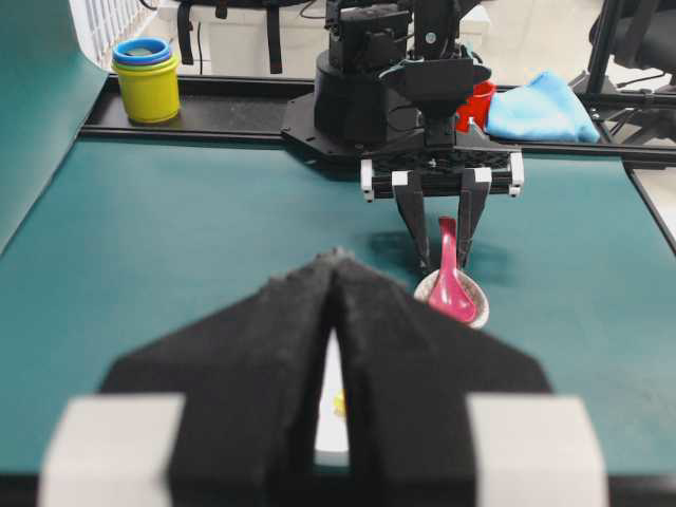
The spot at 239,179 appears at a camera distance of 28.8 inches.
The z-distance from the camera to the spot at 310,41 is 66.9 inches.
The spot at 283,334 and the spot at 134,66 sit about 30.3 inches from each other.
The distance between the lens and the spot at 134,66 is 30.8 inches.
